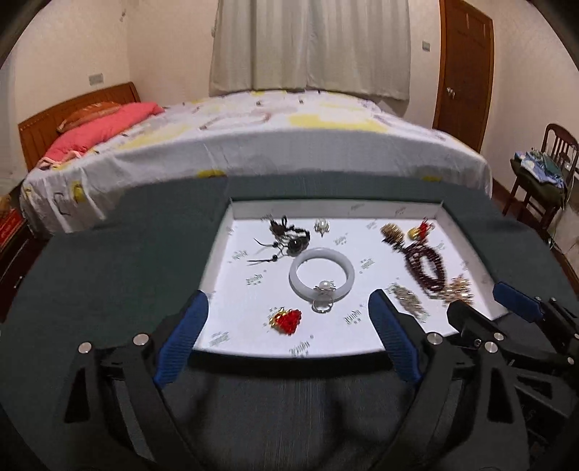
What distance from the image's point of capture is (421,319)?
0.184 meters

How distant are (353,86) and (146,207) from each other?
173.6 cm

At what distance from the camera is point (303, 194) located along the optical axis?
40.2 cm

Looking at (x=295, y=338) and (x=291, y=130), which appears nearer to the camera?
(x=295, y=338)

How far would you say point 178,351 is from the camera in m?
0.074

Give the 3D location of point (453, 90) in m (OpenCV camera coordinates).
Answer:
(1.589, -1.393, 1.361)

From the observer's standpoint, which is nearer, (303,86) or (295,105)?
(295,105)

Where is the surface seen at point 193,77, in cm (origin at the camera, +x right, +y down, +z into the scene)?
(-82.6, -135.1, 144.6)

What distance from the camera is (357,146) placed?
470mm

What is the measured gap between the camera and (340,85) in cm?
145.2

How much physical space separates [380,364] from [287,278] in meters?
0.130

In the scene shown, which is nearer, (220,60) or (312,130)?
(312,130)

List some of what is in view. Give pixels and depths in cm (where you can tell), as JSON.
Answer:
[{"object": "bed", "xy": [261, 141], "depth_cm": 47.7}, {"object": "red heart charm", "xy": [287, 320], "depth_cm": 18.4}, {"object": "small pearl brooch", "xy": [321, 226], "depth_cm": 29.4}, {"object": "pearl ring", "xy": [323, 297]}, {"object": "black corded bead pendant", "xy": [296, 245], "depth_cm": 25.8}, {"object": "white bangle", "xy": [321, 273]}]

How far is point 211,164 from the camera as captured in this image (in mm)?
494

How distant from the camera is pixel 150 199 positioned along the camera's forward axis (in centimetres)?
40.9

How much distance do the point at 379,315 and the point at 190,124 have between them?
80.9 cm

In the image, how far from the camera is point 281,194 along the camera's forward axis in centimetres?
40.5
